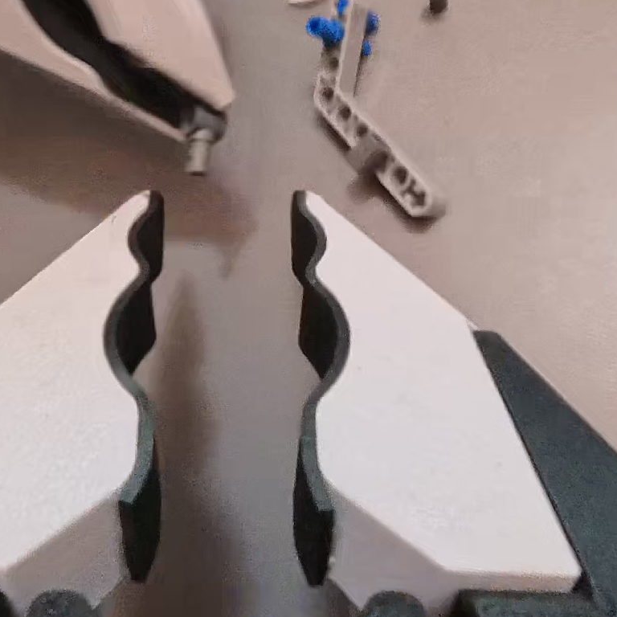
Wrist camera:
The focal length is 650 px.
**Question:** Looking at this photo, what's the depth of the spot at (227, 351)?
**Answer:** 174 millimetres

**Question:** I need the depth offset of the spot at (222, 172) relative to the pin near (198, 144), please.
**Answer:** 48 millimetres

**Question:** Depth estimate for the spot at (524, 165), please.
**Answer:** 161 millimetres

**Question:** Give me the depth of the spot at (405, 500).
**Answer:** 74 millimetres

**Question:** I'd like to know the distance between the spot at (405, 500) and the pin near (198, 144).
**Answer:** 94 millimetres

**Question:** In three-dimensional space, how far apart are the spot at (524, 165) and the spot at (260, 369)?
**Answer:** 82 millimetres

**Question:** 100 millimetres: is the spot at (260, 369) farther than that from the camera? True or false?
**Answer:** true

